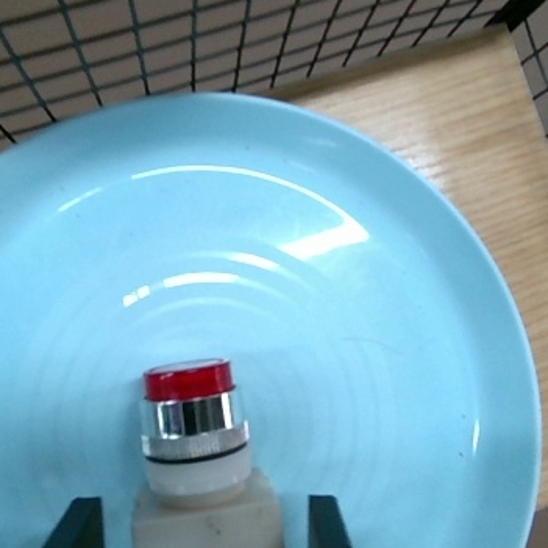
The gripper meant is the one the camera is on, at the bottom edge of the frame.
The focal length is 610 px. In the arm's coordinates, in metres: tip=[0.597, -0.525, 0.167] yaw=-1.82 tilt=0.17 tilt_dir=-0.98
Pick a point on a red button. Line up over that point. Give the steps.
Red button: at (192, 441)
Going straight down, the gripper lands at: (205, 527)
Error right in the picture: about -0.003 m
Error up in the picture: about 0.022 m
Picture right, in the arm's axes = (cos(yaw), sin(yaw)) = (cos(-1.82), sin(-1.82)) = (-0.247, -0.969)
Picture up, in the arm's axes = (-sin(yaw), cos(yaw)) = (0.969, -0.247)
Move = error right * picture right + error up * picture up = -0.003 * (-0.247, -0.969) + 0.022 * (0.969, -0.247) = (0.022, -0.003) m
Goal = tip + move = (0.597, -0.525) + (0.022, -0.003) = (0.619, -0.528) m
Length of the move = sqrt(0.022^2 + (-0.003)^2) = 0.022 m
Already lined up (within 0.02 m)? 0.022 >= 0.02, so no
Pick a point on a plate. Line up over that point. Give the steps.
Plate: at (7, 353)
Going straight down, the gripper lands at: (205, 527)
Error right in the picture: about -0.062 m
Error up in the picture: about 0.047 m
Picture right, in the arm's axes = (cos(yaw), sin(yaw)) = (cos(-1.82), sin(-1.82)) = (-0.247, -0.969)
Picture up, in the arm's axes = (-sin(yaw), cos(yaw)) = (0.969, -0.247)
Move = error right * picture right + error up * picture up = -0.062 * (-0.247, -0.969) + 0.047 * (0.969, -0.247) = (0.061, 0.048) m
Goal = tip + move = (0.597, -0.525) + (0.061, 0.048) = (0.658, -0.477) m
Length of the move = sqrt(0.061^2 + 0.048^2) = 0.078 m
Already lined up (within 0.02 m)? 0.078 >= 0.02, so no
